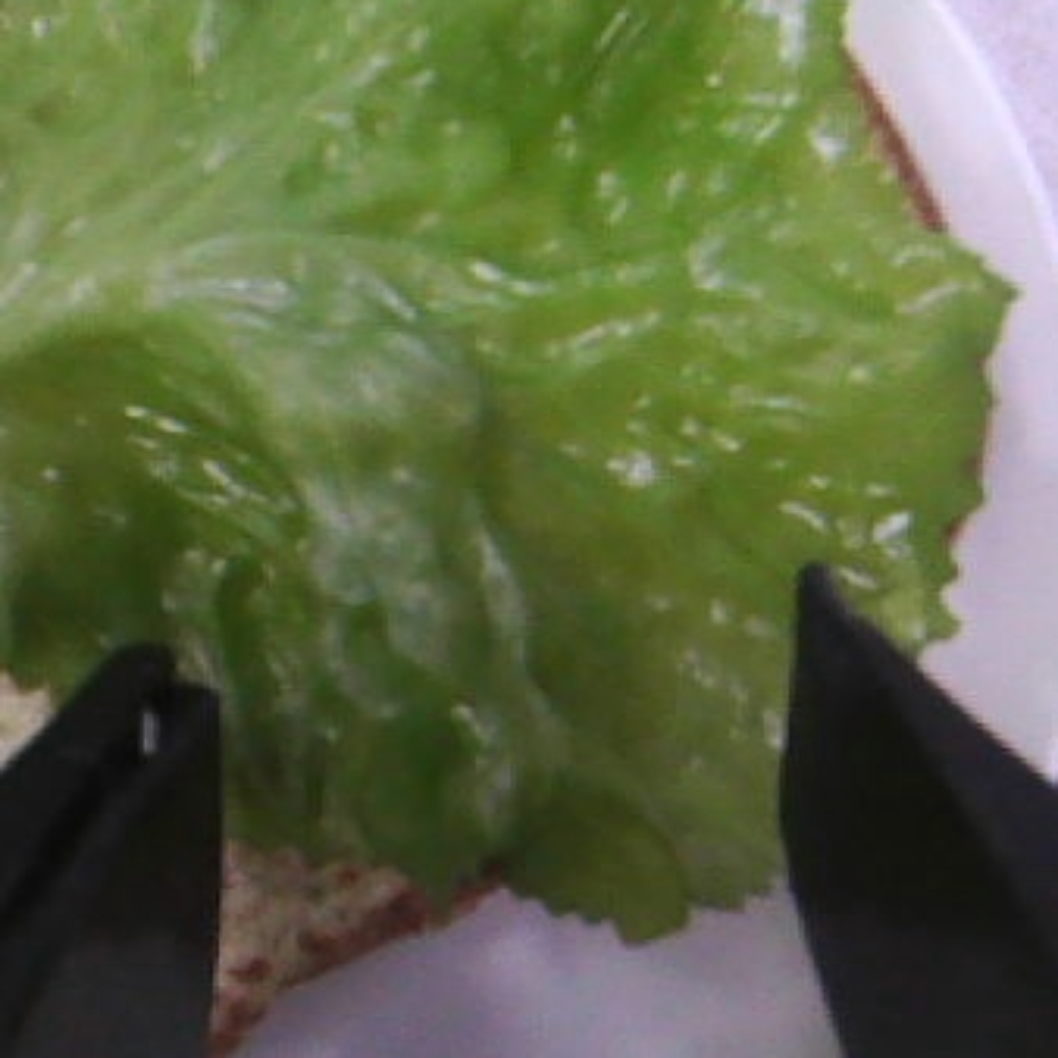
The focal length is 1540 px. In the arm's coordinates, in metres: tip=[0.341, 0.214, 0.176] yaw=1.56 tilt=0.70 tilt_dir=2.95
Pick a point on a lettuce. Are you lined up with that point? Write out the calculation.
Lettuce: pixel (367, 270)
Going straight down, the gripper lands at: (486, 759)
Error right in the image ≈ -0.009 m
Error up in the image ≈ 0.043 m
Image right, in the arm's axes = (cos(yaw), sin(yaw)) = (cos(1.56), sin(1.56)) = (0.011, 1.000)
Image up, in the arm's axes = (-sin(yaw), cos(yaw)) = (-1.000, 0.011)
Move = error right × image right + error up × image up = -0.009 × (0.011, 1.000) + 0.043 × (-1.000, 0.011) = (-0.043, -0.009) m
Goal = tip + move = (0.341, 0.214) + (-0.043, -0.009) = (0.298, 0.205) m
Length of the move = √((-0.043)² + (-0.009)²) = 0.044 m
Lined up (within 0.02 m)? 0.044 ≥ 0.02, so no
